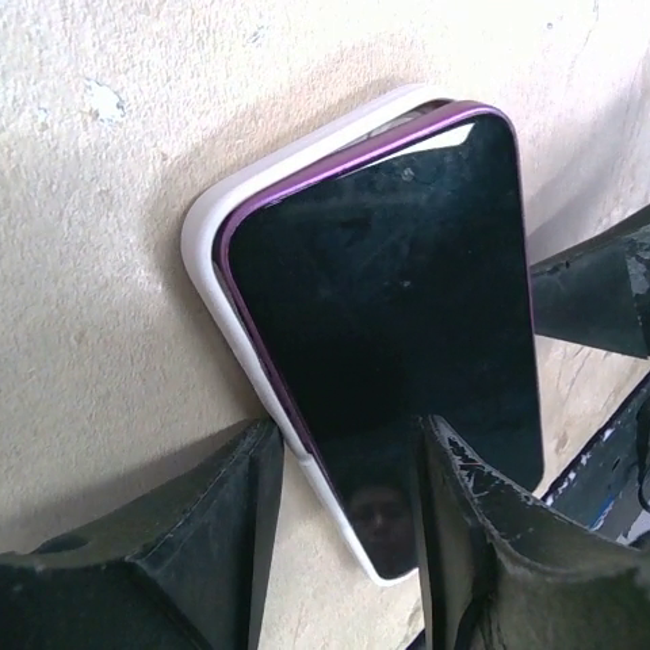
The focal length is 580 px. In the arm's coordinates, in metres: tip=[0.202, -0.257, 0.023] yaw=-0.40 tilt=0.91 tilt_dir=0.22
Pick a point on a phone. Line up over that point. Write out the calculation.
Phone: pixel (369, 256)
Where the gripper would land: (349, 428)
Gap right in the image: about -0.003 m
Gap up in the image: about 0.046 m
Image right, in the arm's axes = (cos(yaw), sin(yaw)) = (cos(-0.40), sin(-0.40)) = (0.921, -0.389)
Image up, in the arm's axes = (-sin(yaw), cos(yaw)) = (0.389, 0.921)
Move = gap right * image right + gap up * image up = -0.003 * (0.921, -0.389) + 0.046 * (0.389, 0.921) = (0.015, 0.044) m
Target = tip + move = (0.202, -0.257) + (0.015, 0.044) = (0.217, -0.213) m
Distance to move = sqrt(0.015^2 + 0.044^2) = 0.046 m
Lined up before moving (within 0.02 m)? 0.046 >= 0.02, so no
